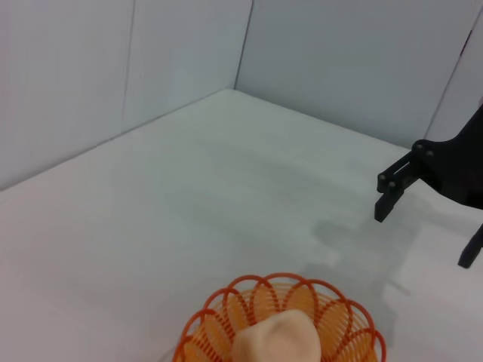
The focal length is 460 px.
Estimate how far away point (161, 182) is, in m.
0.555
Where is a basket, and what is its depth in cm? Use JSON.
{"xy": [331, 323], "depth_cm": 36.7}
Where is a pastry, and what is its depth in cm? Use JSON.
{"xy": [277, 339], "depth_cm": 30.8}
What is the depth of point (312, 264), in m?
0.481
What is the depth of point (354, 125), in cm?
89.5
